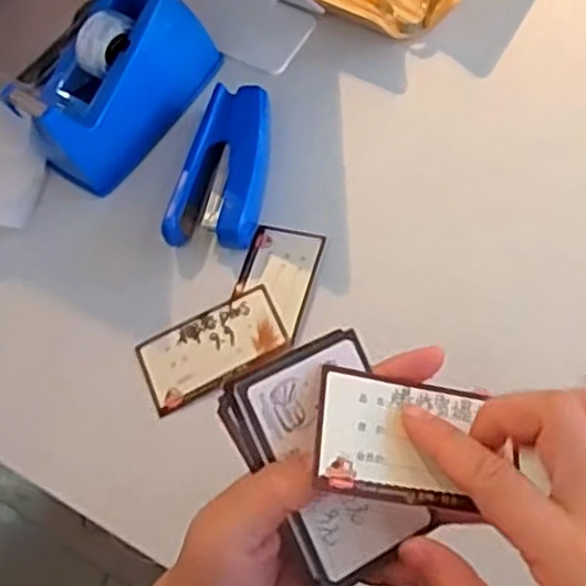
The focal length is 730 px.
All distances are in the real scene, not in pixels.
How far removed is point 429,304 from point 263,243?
11.7 centimetres

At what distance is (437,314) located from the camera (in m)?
0.460

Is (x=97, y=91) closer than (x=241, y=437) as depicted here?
No

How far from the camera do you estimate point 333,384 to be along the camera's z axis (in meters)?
0.300

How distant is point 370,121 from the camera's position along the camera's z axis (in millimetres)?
513

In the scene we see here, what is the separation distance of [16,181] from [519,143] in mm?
352

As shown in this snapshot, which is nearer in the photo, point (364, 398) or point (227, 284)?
point (364, 398)

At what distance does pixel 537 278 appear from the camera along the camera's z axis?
17.95 inches

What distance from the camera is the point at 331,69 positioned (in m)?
0.534

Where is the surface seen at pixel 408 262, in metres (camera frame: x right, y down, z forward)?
(0.077, -0.020, 0.476)

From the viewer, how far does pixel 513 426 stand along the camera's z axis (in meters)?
0.276

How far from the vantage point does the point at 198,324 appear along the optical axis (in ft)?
1.553

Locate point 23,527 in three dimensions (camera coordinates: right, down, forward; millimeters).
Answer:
(-504, 437, 1513)

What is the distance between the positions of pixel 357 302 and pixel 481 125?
0.160m

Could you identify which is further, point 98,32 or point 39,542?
point 39,542

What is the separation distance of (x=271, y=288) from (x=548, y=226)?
188mm

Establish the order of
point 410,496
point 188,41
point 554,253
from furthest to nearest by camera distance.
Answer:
1. point 188,41
2. point 554,253
3. point 410,496

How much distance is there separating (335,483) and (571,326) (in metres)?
0.222

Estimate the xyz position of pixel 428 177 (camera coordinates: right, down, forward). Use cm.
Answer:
(9.5, -8.1, 49.6)

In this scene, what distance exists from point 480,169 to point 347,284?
12.5cm

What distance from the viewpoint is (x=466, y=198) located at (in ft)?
1.599

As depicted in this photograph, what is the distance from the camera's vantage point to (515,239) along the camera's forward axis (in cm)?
46.9

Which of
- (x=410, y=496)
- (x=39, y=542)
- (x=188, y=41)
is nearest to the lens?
(x=410, y=496)
